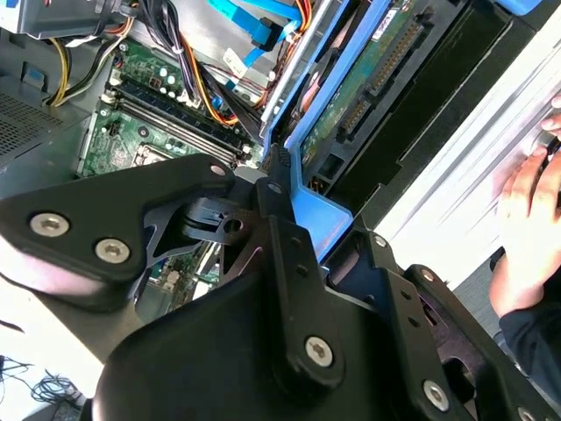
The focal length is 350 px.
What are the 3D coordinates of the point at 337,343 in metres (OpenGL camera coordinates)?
(0.012, -0.028, -0.071)

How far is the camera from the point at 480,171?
41.2 cm

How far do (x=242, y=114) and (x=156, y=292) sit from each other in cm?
25.3

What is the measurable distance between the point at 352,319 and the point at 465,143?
1.238 ft

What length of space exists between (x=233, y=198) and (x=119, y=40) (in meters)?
0.290

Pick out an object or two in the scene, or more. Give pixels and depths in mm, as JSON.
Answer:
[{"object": "blue carrier rail", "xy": [320, 220], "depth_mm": 132}]

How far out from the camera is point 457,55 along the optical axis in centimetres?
11.5

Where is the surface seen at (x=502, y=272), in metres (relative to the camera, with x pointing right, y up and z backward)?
(0.313, -0.091, -0.482)

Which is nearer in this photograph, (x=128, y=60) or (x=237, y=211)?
(x=237, y=211)

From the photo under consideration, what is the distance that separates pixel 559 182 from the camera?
14.10 inches

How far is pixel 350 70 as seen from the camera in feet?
0.460

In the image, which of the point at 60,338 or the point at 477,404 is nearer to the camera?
the point at 60,338

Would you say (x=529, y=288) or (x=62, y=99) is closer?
(x=62, y=99)

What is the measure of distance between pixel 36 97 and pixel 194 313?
1.278 feet

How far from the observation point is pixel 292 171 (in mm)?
145

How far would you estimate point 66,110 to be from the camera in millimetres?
359

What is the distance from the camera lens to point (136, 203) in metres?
0.083

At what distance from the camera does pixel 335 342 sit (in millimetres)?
70
